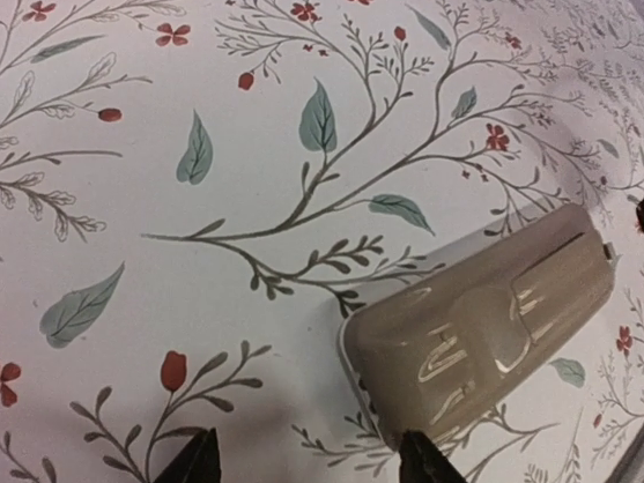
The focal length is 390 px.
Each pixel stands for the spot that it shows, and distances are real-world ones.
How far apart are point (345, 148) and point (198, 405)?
3.83 inches

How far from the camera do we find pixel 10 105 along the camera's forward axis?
0.335 feet

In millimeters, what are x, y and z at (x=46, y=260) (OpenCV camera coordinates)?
(-80, 5, 96)

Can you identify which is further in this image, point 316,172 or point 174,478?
point 316,172

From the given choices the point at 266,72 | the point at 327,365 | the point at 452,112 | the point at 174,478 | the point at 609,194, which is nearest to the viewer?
the point at 174,478

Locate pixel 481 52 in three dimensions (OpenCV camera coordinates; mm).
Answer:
(86, -102, 184)

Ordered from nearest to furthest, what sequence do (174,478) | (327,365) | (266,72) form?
1. (174,478)
2. (327,365)
3. (266,72)

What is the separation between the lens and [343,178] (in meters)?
0.134

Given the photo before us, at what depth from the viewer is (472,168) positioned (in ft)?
0.513

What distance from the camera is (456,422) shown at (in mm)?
102

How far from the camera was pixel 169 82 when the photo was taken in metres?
0.123

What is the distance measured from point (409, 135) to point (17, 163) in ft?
0.467

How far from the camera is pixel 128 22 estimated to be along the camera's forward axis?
0.125 meters

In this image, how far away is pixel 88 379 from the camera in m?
0.092

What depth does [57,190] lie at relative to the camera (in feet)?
0.335

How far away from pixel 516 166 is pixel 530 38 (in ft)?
0.383

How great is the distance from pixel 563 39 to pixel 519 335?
24.6 centimetres

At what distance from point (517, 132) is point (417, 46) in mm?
64

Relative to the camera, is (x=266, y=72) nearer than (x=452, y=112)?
Yes

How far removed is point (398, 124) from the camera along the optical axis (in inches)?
5.88

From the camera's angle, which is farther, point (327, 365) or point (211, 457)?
point (327, 365)

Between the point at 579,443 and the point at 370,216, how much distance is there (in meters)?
0.146

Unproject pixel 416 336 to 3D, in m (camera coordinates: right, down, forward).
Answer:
(0.026, 0.026, 0.104)
